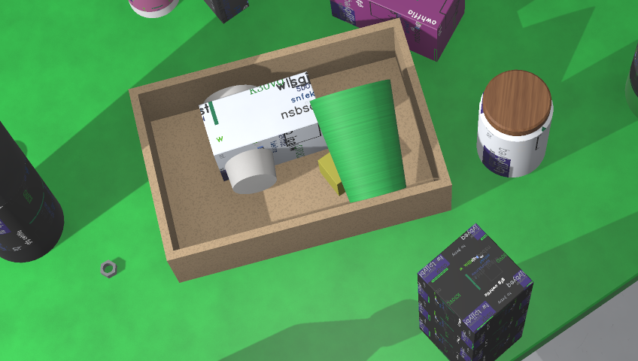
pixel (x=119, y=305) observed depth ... 147 centimetres
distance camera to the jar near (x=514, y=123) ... 138 centimetres
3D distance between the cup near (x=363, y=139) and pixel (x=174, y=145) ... 25 centimetres
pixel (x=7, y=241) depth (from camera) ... 143 centimetres
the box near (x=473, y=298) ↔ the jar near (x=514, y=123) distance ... 22 centimetres
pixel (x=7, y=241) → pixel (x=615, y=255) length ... 63 centimetres
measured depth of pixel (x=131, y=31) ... 159 centimetres
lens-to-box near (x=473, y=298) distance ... 125 centimetres
